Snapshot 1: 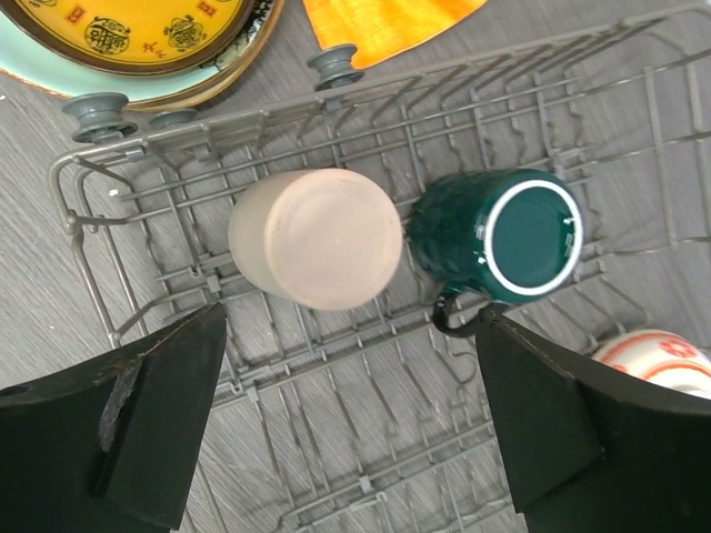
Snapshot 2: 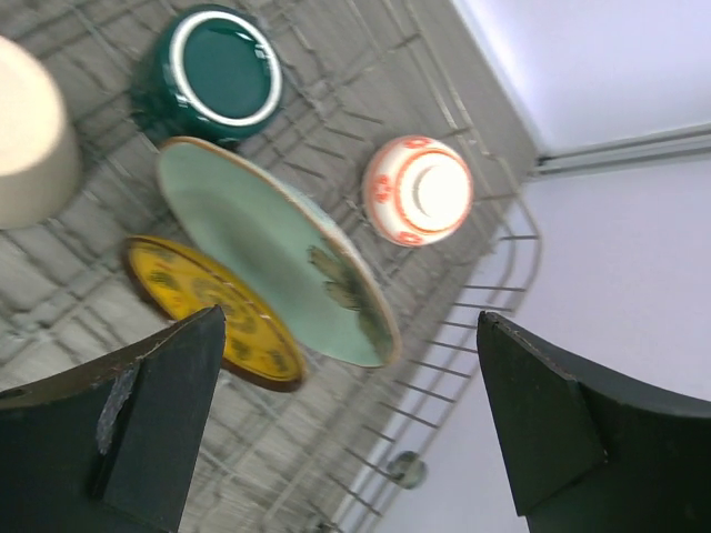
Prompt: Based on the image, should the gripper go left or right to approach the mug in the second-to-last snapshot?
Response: right

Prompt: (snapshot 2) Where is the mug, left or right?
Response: left

